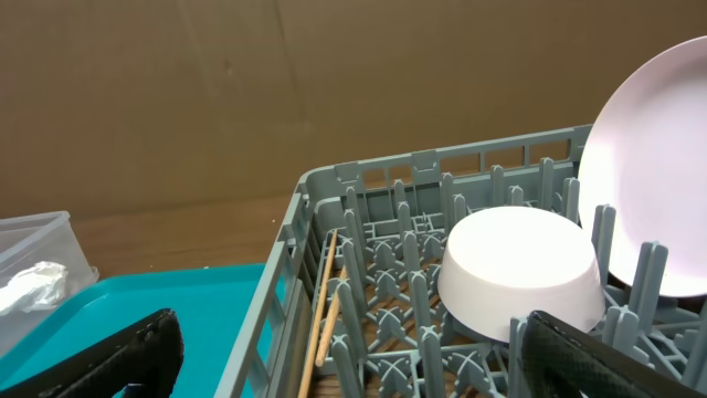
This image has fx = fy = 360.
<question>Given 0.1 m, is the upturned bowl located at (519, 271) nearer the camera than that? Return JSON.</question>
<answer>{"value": false}</answer>
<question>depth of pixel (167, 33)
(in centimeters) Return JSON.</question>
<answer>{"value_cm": 55}</answer>
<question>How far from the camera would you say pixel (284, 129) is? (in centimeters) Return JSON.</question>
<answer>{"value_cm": 60}</answer>
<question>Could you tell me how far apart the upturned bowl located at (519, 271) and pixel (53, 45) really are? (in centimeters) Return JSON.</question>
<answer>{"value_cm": 74}</answer>
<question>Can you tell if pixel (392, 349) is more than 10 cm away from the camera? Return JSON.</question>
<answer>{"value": true}</answer>
